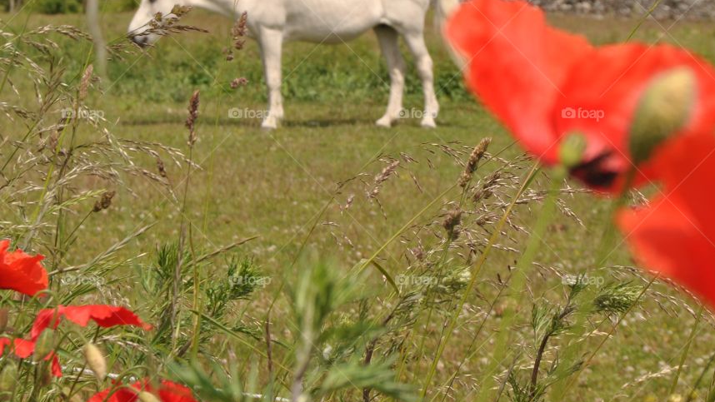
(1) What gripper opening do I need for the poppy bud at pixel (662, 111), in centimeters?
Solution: 1.2 cm
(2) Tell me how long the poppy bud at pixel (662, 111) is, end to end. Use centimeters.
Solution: 2.5 cm
